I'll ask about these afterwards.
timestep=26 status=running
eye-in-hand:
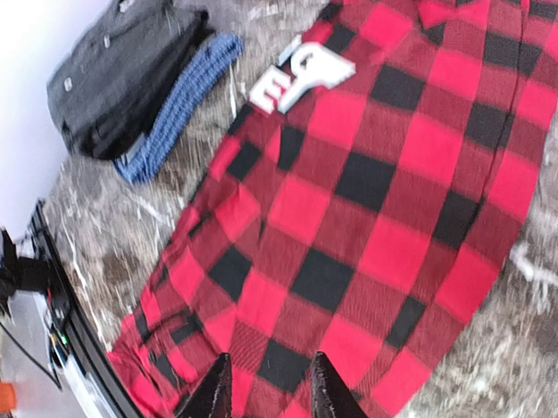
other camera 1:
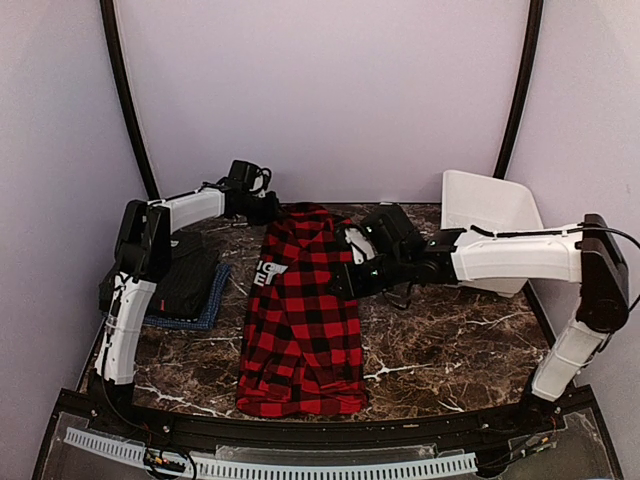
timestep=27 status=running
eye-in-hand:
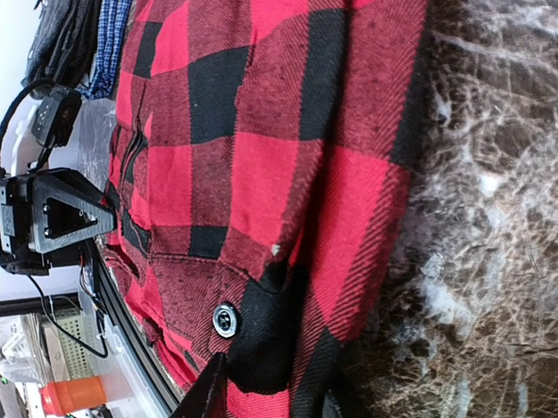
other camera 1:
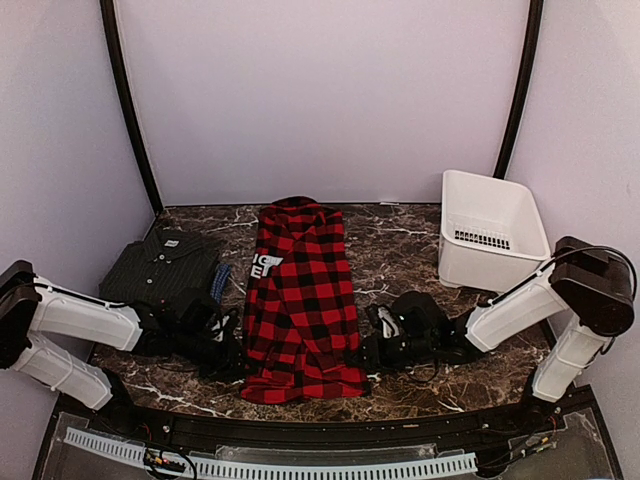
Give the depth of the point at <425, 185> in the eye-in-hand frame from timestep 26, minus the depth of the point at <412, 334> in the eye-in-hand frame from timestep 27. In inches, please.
4.5 inches
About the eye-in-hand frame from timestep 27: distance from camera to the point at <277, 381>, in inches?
roughly 3.2 inches
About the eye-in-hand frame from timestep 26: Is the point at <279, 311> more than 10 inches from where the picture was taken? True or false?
false
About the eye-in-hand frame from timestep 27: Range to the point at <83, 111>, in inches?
roughly 18.6 inches
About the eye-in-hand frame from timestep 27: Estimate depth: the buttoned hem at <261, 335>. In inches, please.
roughly 3.3 inches
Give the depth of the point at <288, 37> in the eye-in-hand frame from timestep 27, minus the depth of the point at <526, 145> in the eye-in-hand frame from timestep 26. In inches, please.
-3.4 inches
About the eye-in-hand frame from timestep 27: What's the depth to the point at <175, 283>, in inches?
roughly 4.7 inches
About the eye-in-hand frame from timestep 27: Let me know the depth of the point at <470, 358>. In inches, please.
roughly 2.4 inches
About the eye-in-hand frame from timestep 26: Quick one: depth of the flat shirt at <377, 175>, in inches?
roughly 8.0 inches
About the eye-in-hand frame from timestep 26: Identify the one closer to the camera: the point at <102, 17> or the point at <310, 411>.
the point at <310, 411>
